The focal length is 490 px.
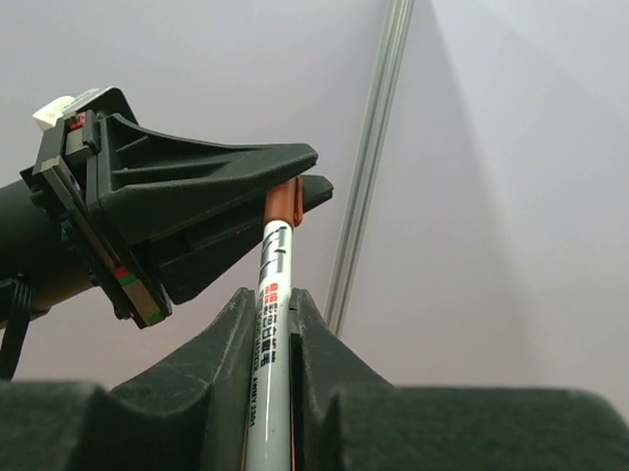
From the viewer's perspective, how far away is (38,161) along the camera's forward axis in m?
0.19

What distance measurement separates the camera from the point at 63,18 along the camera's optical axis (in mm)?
534

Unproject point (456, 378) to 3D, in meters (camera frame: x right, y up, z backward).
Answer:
(0.227, -0.229, -0.796)

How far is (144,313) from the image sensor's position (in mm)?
194

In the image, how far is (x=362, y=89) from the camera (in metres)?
0.88

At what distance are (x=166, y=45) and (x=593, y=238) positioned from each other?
61.5 centimetres

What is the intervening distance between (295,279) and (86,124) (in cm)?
67.5

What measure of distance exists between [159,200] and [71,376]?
0.56 m

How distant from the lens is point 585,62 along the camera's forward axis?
26.46 inches

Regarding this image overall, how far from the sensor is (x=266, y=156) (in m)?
0.20

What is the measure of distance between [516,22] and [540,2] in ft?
0.13

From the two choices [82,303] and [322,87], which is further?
[322,87]

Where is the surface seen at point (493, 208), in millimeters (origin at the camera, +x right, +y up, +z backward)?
(273, 42, -759)

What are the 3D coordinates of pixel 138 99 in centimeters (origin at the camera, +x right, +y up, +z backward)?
(-22.2, 17.2, -61.0)

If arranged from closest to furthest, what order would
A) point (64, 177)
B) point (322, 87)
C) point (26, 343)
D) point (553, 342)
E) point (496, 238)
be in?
point (64, 177) < point (26, 343) < point (553, 342) < point (496, 238) < point (322, 87)

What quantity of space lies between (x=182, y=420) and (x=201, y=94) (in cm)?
66.8

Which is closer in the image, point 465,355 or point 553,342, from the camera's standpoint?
point 553,342

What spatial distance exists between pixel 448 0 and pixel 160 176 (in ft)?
2.55

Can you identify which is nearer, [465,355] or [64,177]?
[64,177]

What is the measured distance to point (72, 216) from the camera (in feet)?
0.57

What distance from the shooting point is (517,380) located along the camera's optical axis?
2.389 feet

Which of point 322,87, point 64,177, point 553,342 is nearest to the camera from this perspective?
point 64,177

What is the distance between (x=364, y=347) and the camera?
0.91 m
